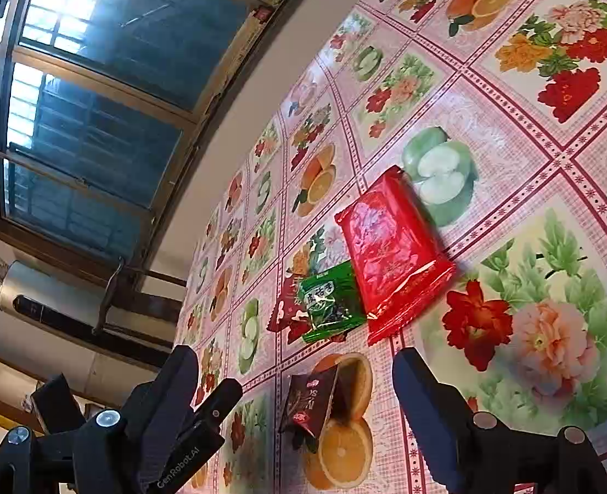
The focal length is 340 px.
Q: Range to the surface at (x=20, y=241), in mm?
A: 1702
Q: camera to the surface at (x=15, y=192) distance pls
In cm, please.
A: 162
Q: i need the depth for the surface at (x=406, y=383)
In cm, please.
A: 9
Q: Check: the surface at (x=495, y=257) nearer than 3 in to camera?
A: nope
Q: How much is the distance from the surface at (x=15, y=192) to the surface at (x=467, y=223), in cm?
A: 252
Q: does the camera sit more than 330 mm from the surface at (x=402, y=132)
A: nope
